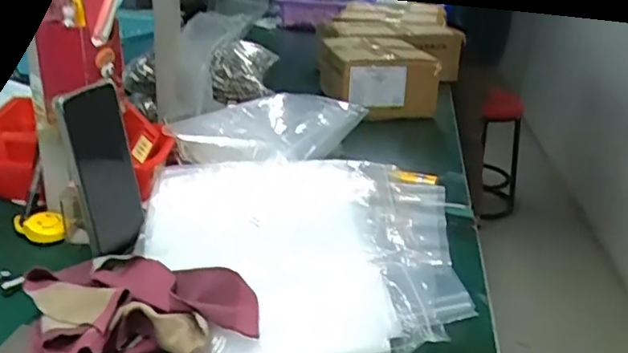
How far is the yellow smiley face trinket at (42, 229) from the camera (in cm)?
62.1
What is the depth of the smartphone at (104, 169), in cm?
57.8
